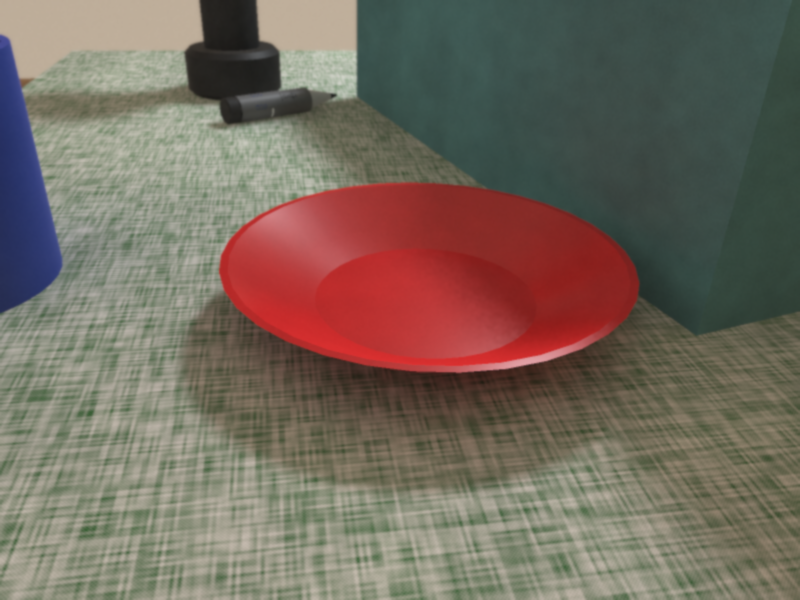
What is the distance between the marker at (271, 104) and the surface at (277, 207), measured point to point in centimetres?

21.9

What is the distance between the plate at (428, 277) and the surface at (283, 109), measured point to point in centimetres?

26.3

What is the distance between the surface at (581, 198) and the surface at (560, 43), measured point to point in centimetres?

6.8

